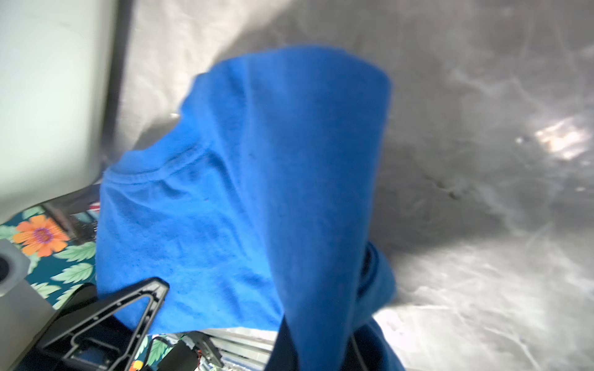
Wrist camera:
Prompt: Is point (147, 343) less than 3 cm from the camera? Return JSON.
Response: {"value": false}

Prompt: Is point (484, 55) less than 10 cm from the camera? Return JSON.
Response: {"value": true}

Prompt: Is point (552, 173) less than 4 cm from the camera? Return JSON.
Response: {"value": false}

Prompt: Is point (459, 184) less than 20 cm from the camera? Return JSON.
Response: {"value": true}

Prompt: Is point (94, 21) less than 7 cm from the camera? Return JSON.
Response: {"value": false}

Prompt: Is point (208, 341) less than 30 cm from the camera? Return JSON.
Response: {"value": false}

